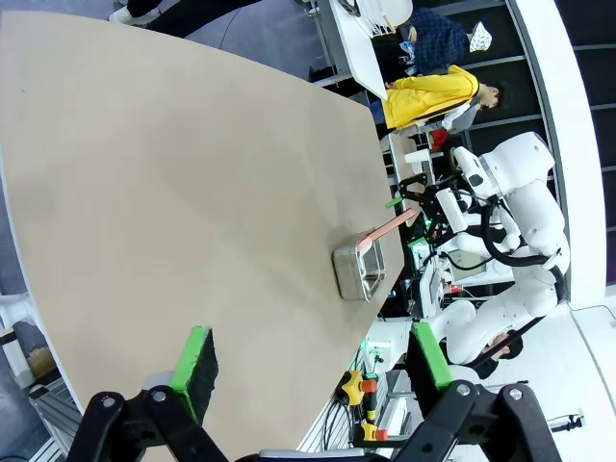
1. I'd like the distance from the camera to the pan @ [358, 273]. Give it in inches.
25.7 inches
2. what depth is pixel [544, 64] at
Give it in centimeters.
315.0 centimeters
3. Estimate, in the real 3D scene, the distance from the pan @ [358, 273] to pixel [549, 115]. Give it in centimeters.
418.3 centimeters
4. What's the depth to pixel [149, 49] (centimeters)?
32.8 centimeters
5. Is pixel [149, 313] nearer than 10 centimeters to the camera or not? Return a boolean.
False
